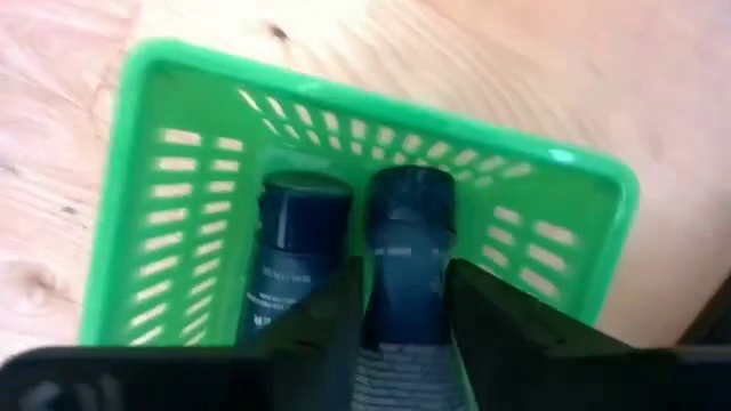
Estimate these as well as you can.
Depth comparison between the spot at [270, 333] and the spot at [709, 143]: which is farther?
Answer:
The spot at [709, 143]
Which lies at the greater depth: the dark bottle at pixel [408, 268] or the spot at [41, 207]?
Answer:
The spot at [41, 207]
What's the depth of the spot at [701, 22] in this frame?
Answer:
14.3 cm
Compared with the spot at [521, 356], is the spot at [275, 54] closer to the camera? Write 1 for yes and 0 for no.
Answer:
0
Estimate the distance from the camera to the spot at [671, 198].
Answer:
15.0 cm
Any idea how far the spot at [270, 333] is from the dark bottle at pixel [408, 268]?
Answer:
3.9 cm
